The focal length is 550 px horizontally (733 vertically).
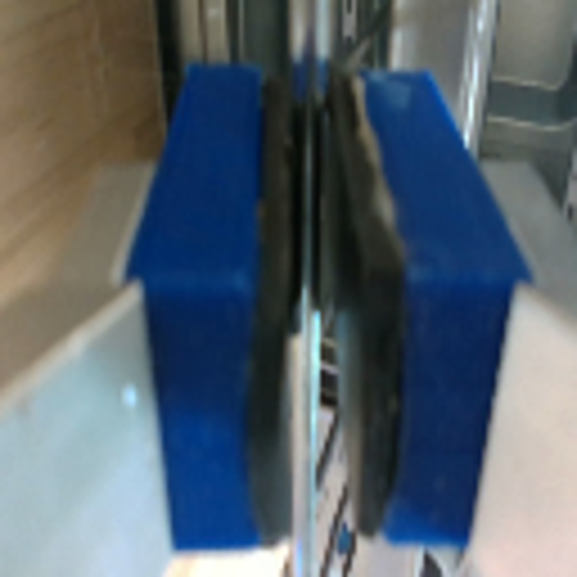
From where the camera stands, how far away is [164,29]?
0.199m

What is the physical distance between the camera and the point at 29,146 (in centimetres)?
16.3

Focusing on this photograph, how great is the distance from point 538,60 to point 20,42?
1.124 ft

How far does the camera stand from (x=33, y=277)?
170 mm

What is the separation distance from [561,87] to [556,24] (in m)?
0.031

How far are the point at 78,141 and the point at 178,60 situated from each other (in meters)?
0.044

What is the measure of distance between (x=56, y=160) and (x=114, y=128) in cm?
2.9

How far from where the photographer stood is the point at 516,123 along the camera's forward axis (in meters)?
0.388

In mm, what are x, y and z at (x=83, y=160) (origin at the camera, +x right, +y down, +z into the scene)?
(-68, -31, 184)

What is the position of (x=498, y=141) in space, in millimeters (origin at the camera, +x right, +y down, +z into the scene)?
(145, -76, 391)

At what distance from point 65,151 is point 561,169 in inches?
12.75

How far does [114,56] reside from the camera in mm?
192

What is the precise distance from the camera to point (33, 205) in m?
0.167

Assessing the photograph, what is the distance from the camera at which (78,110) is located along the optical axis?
179 millimetres

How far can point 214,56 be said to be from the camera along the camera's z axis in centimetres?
20.8

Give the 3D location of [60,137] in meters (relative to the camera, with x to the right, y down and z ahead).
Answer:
(-0.071, -0.035, 0.173)

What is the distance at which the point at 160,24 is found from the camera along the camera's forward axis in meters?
0.198
